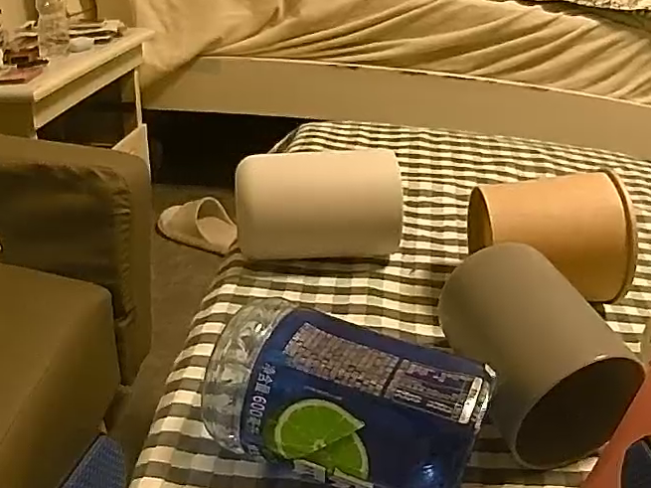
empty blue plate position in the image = not in this picture
the blue lime bottle at pixel (355, 409) width estimate = 0.063 metres
the white cup at pixel (320, 206) depth estimate = 0.367 metres
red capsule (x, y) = not found
